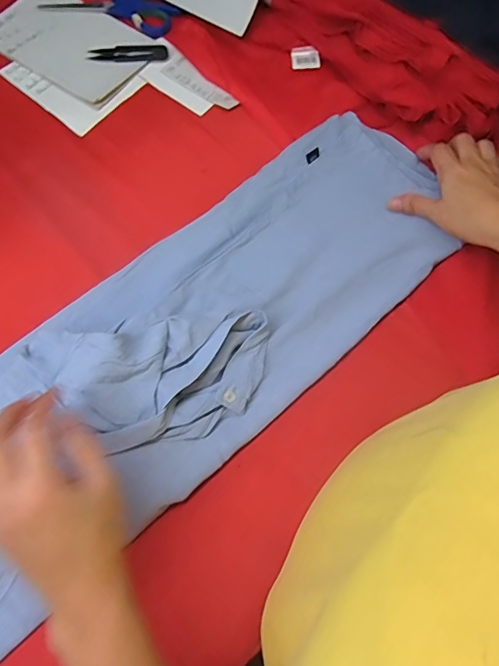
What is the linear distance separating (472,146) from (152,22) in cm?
41.4

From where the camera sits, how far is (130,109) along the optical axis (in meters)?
0.504

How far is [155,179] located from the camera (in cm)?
47.4

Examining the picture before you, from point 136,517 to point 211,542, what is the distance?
0.071 m

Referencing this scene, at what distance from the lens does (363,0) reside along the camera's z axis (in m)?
0.459

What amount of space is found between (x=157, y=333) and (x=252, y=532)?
0.195 meters

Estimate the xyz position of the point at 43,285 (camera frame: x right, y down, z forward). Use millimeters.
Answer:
(-206, -48, 430)

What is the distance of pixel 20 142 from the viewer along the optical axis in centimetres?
47.6

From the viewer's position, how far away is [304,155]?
1.518 ft

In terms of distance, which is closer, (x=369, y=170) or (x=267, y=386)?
(x=267, y=386)

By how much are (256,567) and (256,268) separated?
10.50 inches

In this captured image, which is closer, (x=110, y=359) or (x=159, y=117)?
(x=110, y=359)

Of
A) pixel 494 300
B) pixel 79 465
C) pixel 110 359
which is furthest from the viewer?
pixel 494 300

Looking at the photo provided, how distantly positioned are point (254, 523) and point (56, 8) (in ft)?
2.144

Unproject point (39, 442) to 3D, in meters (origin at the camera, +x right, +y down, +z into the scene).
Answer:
(-0.134, 0.069, 0.282)

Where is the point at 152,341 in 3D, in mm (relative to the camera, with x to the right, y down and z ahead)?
(-81, 7, 367)

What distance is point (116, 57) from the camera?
517 millimetres

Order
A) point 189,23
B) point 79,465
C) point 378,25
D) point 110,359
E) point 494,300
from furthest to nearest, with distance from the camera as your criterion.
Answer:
point 189,23 → point 378,25 → point 494,300 → point 110,359 → point 79,465

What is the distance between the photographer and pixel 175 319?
1.235ft

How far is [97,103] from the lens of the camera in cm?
49.6

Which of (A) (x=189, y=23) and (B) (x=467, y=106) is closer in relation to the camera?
(B) (x=467, y=106)

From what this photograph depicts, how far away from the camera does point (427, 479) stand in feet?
0.786

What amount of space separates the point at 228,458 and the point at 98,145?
1.212 feet
